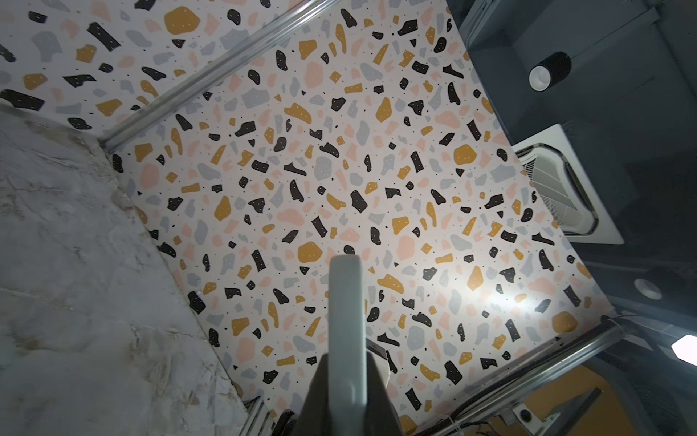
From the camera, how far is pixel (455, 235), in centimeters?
67.3
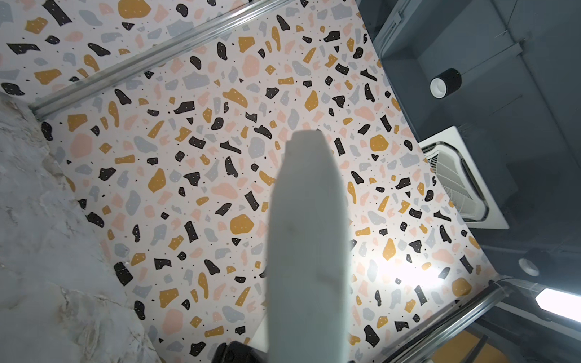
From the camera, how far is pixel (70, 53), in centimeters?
57.6
